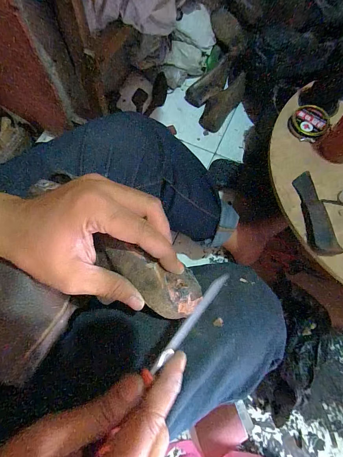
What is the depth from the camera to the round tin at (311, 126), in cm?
49.0
